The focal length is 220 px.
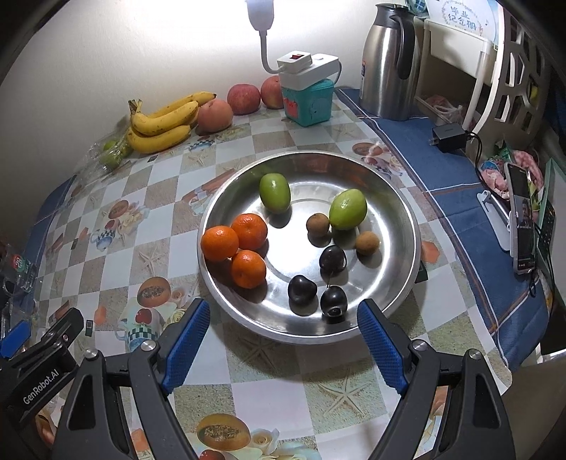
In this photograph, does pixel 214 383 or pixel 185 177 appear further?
pixel 185 177

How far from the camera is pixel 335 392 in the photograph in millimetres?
154

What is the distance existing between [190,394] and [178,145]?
42.7cm

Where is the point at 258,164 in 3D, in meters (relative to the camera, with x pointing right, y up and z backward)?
(-0.030, 0.100, -0.262)

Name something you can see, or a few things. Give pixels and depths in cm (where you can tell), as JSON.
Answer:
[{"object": "steel bowl", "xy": [407, 226], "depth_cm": 20.3}, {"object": "phone", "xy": [524, 219]}, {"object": "steel kettle", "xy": [389, 60]}]

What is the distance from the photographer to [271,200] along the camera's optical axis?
237mm

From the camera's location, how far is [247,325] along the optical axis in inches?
6.52

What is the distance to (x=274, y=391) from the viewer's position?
0.527 ft

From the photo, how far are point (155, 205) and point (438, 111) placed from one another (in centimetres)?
67.8

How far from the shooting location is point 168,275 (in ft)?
0.759

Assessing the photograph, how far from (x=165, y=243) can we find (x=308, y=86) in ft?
1.041

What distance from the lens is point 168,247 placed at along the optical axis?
0.252m

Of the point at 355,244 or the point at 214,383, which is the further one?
the point at 355,244

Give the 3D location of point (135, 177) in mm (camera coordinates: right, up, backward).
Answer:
(-284, 127, -338)

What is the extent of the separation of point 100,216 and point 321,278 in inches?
16.00

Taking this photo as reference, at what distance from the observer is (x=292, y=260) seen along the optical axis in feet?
0.742

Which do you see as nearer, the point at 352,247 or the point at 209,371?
the point at 209,371

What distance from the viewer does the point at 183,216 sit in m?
0.275
